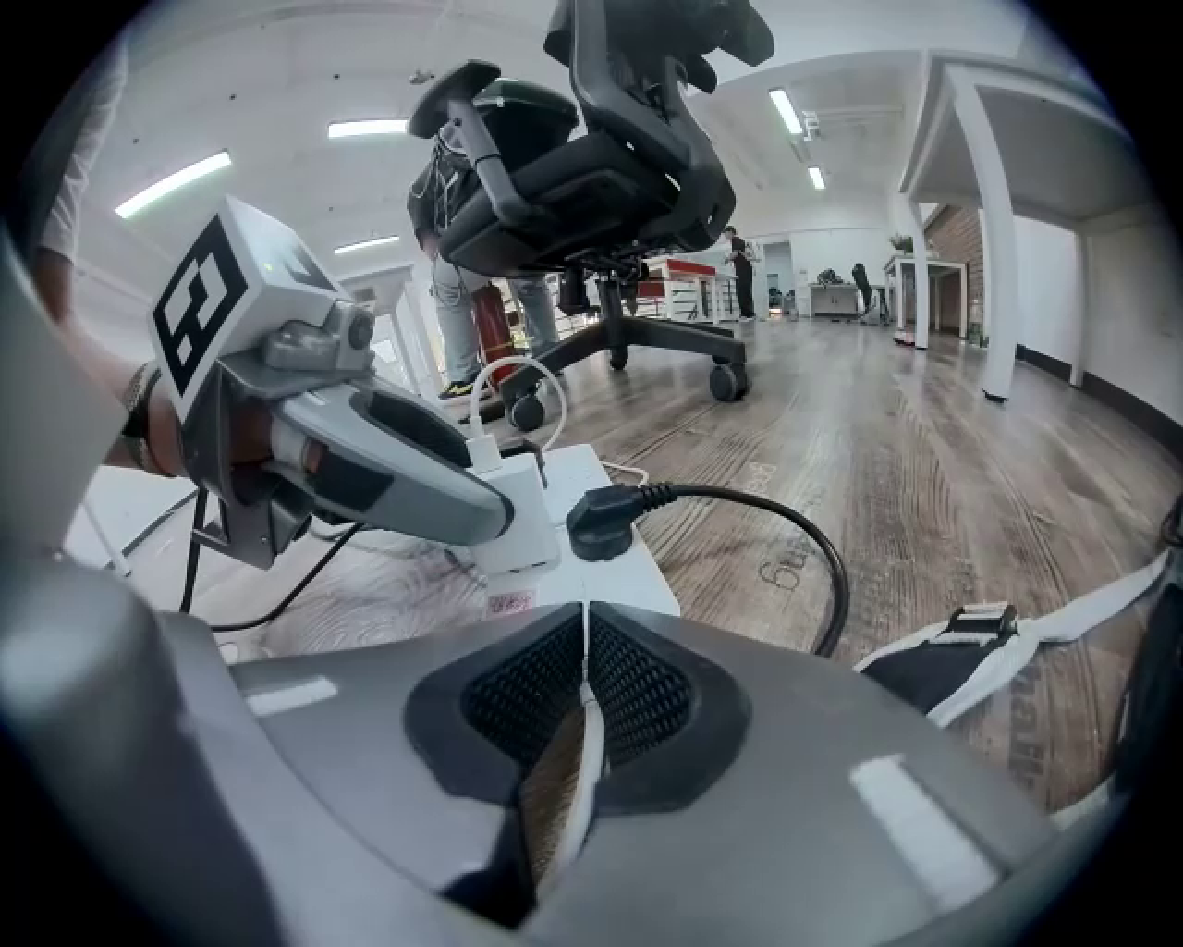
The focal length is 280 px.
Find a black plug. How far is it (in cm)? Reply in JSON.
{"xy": [601, 518], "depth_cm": 13.8}
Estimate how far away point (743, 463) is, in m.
0.26
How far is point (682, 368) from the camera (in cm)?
76.2
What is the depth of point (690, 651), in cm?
6.9
